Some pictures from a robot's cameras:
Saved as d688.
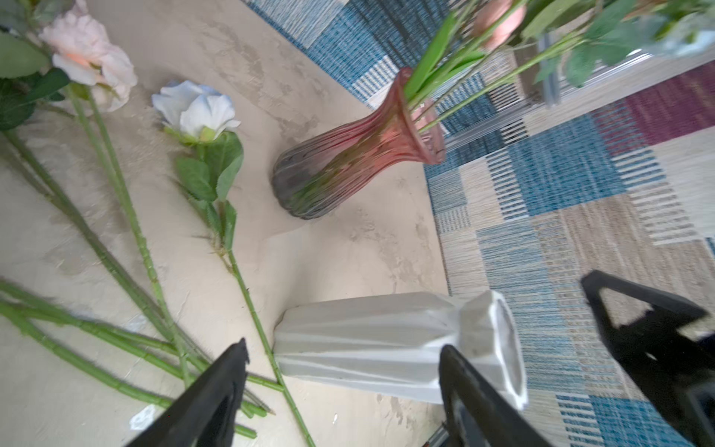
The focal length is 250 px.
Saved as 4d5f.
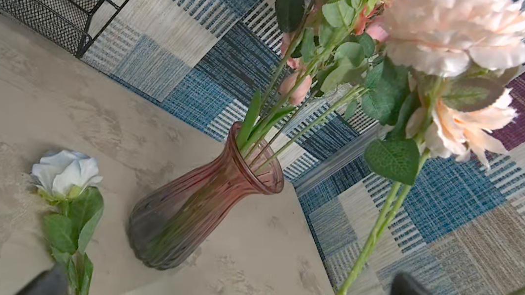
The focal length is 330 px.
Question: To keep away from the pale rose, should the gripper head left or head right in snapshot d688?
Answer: Right.

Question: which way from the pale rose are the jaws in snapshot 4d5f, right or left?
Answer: Left.

